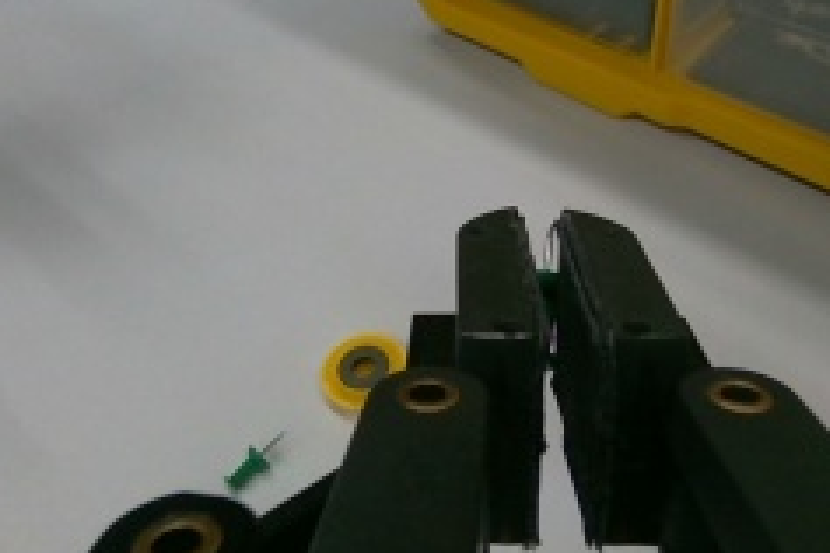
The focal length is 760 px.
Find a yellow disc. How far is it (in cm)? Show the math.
Location: (365, 358)
Edge pixels: (329, 398), (391, 336)
Apparent size = √((391 − 329)² + (398 − 336)²) = 88 px
Actual size ≈ 2.9 cm
Distance = focal length × actual size ÷ apparent size = 760 × 2.9 ÷ 88 = 25.0 cm
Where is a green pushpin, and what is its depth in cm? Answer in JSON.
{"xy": [250, 463], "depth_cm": 23.7}
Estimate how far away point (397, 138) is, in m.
0.346
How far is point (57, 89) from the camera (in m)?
0.397
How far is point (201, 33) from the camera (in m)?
0.424
